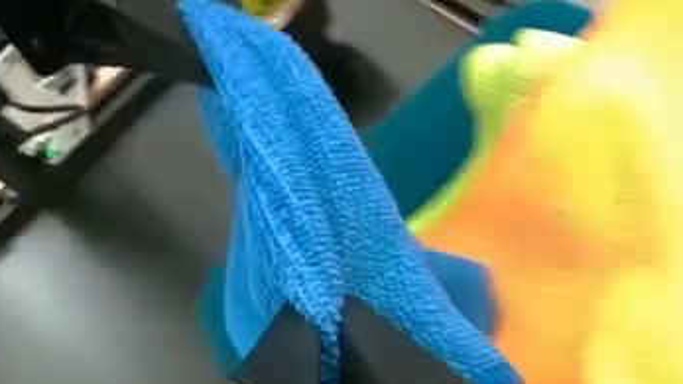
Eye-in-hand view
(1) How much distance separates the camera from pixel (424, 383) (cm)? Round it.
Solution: Roughly 7 centimetres from the viewpoint.
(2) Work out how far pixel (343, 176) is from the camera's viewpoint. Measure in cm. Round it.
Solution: It's about 11 centimetres away.
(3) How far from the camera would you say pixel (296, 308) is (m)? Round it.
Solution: The camera is 0.10 metres from pixel (296, 308).
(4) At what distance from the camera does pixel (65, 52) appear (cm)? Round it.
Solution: 21 centimetres.
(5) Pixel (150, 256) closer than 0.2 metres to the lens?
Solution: no
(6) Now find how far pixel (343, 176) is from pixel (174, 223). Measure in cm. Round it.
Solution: I get 30 centimetres.
